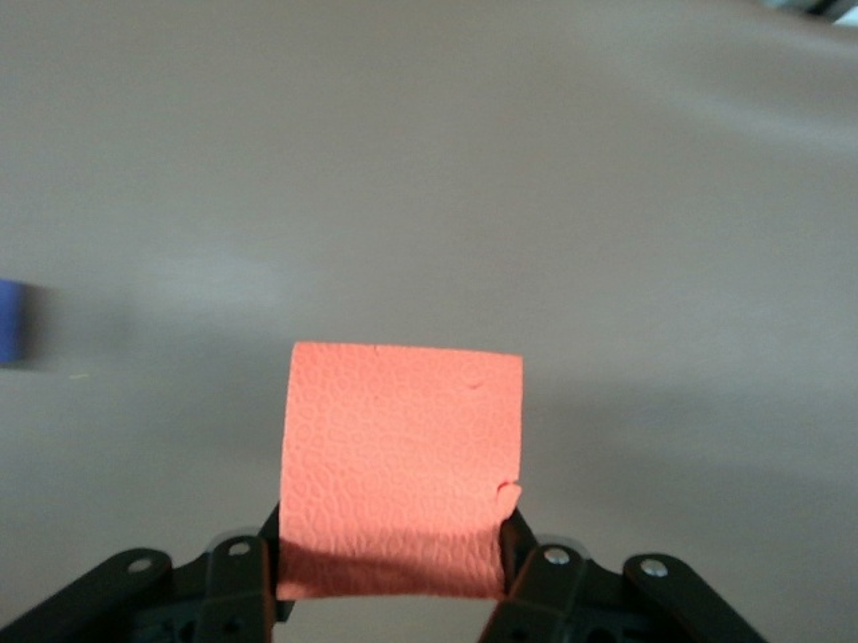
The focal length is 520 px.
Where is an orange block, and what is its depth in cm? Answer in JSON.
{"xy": [400, 489], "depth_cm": 12.3}
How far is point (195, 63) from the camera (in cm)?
36.5
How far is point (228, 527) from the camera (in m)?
0.354
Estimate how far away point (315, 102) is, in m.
0.357
